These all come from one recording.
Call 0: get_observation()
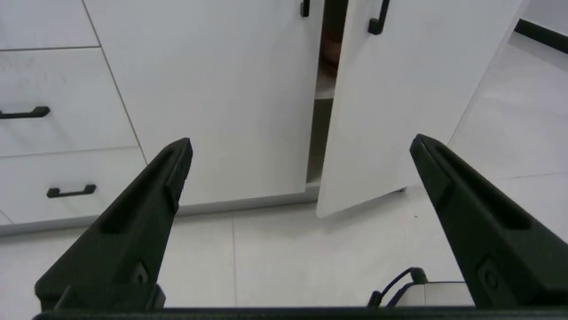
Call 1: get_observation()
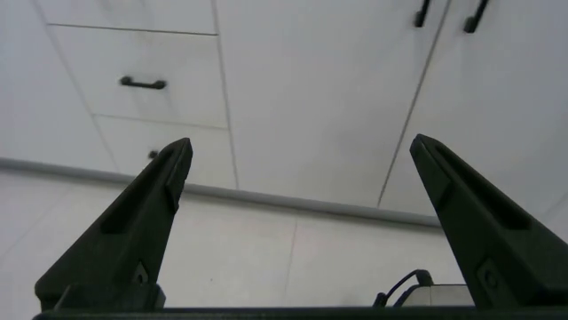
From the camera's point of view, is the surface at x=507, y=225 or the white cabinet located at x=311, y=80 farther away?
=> white cabinet located at x=311, y=80
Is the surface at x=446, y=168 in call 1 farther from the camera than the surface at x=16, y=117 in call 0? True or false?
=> False
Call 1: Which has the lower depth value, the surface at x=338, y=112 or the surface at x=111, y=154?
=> surface at x=338, y=112
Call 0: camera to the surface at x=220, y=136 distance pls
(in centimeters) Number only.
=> 64.5
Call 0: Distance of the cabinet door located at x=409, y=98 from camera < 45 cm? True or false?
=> False
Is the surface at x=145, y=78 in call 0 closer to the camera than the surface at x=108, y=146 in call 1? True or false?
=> True
